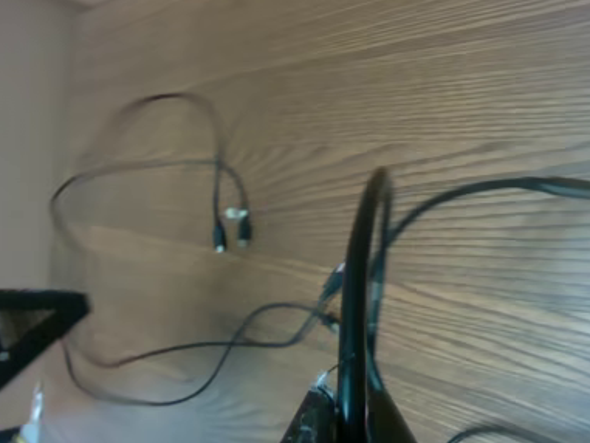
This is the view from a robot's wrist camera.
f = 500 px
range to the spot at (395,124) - 441 mm
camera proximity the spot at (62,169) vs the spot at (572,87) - the spot at (572,87)
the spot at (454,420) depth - 379 mm
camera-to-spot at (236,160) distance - 605 mm
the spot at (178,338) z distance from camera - 666 mm
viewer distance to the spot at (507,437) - 348 mm
